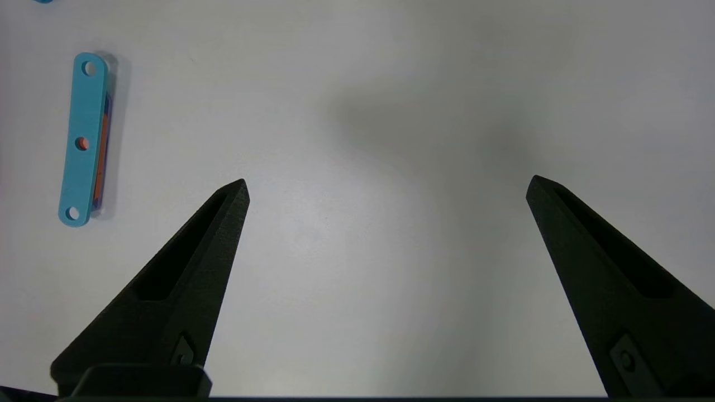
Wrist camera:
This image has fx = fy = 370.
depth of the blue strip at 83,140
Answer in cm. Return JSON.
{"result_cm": 25.0}

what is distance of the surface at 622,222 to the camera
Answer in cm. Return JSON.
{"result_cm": 26.7}

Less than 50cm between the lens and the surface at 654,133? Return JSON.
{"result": true}

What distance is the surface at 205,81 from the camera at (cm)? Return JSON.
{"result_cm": 24.9}

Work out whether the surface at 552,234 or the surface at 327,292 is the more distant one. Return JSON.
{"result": "surface at 327,292"}

